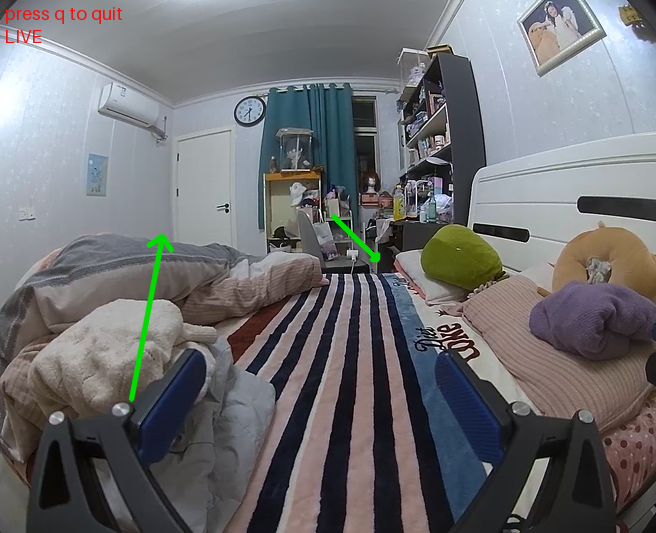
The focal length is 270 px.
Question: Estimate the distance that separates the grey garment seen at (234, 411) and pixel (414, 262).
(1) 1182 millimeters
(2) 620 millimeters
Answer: (1) 1182 millimeters

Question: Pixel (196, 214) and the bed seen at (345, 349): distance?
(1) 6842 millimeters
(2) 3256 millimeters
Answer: (2) 3256 millimeters

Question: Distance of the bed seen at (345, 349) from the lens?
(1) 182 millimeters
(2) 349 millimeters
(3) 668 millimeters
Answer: (3) 668 millimeters

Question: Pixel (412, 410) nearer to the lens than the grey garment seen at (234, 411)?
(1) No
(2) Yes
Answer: (1) No

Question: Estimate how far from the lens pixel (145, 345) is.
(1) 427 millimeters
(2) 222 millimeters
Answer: (2) 222 millimeters

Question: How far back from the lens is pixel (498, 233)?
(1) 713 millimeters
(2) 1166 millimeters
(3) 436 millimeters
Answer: (2) 1166 millimeters

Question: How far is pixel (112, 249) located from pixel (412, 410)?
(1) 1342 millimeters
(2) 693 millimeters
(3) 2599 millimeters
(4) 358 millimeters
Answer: (2) 693 millimeters

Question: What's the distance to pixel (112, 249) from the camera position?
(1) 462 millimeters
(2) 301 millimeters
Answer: (1) 462 millimeters

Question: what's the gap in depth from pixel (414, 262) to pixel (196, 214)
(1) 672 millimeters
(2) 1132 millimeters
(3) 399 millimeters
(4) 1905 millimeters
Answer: (4) 1905 millimeters

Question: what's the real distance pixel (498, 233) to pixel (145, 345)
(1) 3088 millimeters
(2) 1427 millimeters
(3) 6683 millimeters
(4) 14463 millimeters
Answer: (2) 1427 millimeters

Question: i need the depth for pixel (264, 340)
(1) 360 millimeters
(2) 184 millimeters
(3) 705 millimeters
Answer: (3) 705 millimeters

